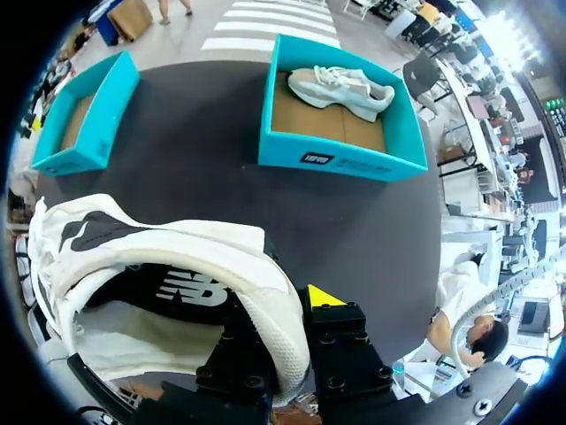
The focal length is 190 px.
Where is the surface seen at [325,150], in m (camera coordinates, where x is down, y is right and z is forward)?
(-0.115, 0.050, 0.299)

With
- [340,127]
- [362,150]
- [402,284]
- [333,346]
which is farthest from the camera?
[402,284]

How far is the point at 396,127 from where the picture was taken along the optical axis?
0.429 m

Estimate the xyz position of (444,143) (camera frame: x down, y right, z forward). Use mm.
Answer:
(-1059, 2127, 1871)

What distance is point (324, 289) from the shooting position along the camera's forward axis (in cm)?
40.8

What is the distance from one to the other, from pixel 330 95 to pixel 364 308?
0.554 metres

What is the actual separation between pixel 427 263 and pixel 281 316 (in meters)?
0.668

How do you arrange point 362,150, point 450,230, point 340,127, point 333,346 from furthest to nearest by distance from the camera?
point 450,230, point 340,127, point 362,150, point 333,346

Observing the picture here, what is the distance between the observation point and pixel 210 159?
1.156 feet

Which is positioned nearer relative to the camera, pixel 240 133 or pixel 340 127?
pixel 240 133

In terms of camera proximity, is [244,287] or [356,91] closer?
[244,287]

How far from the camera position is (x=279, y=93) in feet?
1.296

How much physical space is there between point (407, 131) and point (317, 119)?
0.802 feet

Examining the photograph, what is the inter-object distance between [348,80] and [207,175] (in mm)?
403

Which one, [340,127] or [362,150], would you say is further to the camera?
[340,127]

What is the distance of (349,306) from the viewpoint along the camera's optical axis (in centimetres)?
8.7

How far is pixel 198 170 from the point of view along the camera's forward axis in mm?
345

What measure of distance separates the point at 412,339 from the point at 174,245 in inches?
31.87

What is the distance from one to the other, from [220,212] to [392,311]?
55.1 centimetres

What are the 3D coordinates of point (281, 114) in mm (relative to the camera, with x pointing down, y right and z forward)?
(-245, -33, 394)

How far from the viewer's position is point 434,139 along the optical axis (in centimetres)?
179.5

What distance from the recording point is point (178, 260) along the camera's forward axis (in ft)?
0.200

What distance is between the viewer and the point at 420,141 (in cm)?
35.7
